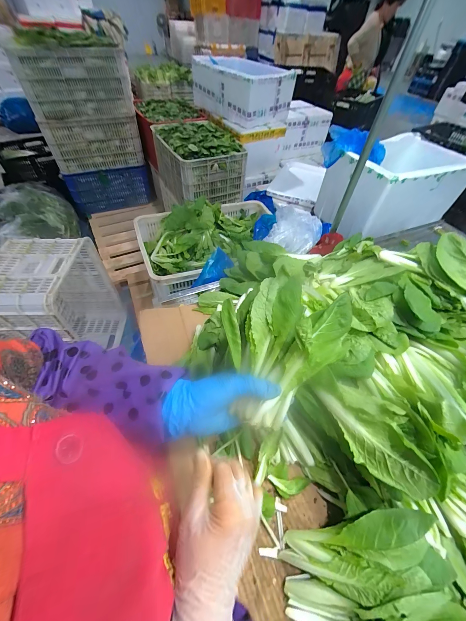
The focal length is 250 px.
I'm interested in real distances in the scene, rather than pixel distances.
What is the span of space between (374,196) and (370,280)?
64.9 cm

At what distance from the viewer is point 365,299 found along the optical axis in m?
0.446

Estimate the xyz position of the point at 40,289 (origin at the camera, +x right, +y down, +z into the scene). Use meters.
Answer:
(-0.675, -0.072, 0.863)

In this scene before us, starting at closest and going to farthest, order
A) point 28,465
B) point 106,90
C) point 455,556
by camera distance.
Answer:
1. point 28,465
2. point 455,556
3. point 106,90

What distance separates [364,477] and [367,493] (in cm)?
1.9

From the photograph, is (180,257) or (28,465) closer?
(28,465)

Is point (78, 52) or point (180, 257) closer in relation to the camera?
point (180, 257)

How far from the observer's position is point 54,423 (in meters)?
0.177

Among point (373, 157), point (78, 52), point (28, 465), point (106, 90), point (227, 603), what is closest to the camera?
point (28, 465)

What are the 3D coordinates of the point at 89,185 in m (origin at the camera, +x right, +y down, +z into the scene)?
(-0.999, -0.870, 1.717)

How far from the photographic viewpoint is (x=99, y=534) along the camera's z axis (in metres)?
0.162

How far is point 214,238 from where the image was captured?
0.993 metres

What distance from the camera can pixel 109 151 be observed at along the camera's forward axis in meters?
1.625

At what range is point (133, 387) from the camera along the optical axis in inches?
11.31

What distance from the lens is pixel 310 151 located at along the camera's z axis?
206.5 cm

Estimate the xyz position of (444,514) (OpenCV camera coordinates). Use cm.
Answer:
(29.5, 28.5, 34.3)

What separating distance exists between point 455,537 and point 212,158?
1524mm

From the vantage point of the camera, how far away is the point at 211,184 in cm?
140.8

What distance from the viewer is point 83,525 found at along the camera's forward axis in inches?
6.26

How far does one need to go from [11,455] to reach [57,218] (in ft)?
6.342

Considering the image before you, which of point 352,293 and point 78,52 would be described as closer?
point 352,293

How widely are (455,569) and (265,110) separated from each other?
2.081 meters

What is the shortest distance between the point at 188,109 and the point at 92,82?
0.584 metres
